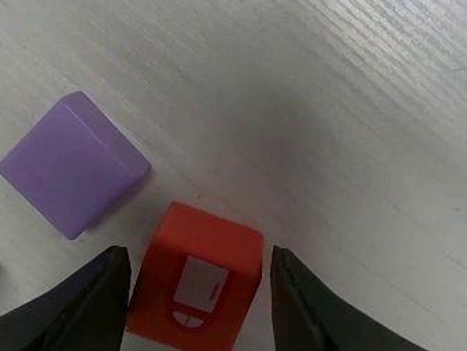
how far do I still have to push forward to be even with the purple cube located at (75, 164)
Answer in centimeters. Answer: around 1.9 centimeters
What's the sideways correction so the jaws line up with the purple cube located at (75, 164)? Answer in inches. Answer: 1.3 inches left
